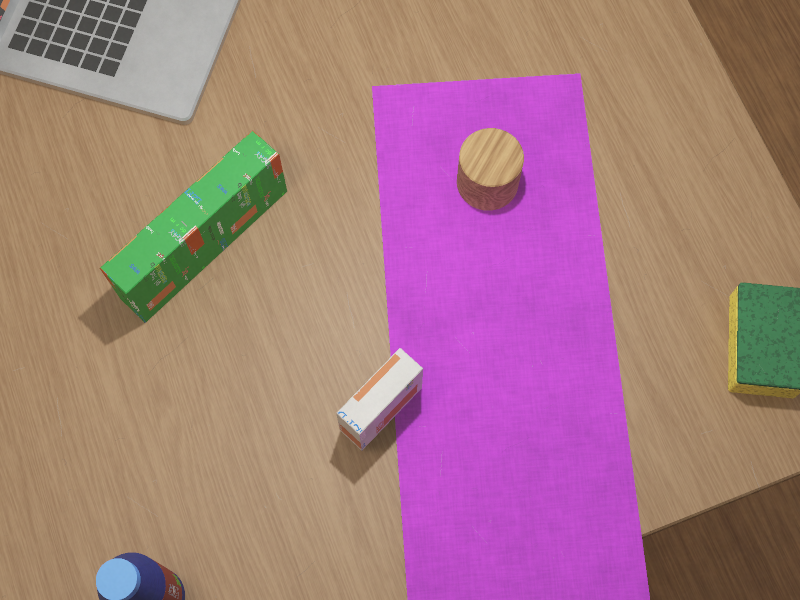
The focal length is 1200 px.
In this photo, of the bottle at (137, 579) and the cylinder at (489, 168), the one closer to the camera is the bottle.
For the spot at (173, 586) versus the spot at (255, 40), closer to the camera is the spot at (173, 586).
As the crow flies, the box at (196, 227) to the cylinder at (489, 168) is 27cm.
The estimated depth of the box at (196, 227) from the camera is 104cm.
The distance from the camera to the spot at (46, 234) comes out to 112cm.
Measured from the camera, the spot at (256, 231) is 113cm away.
For the spot at (190, 14) versus the spot at (593, 595), closer to the camera is the spot at (593, 595).
The 3D distance between the bottle at (137, 579) and the spot at (255, 40) comes to 56cm.
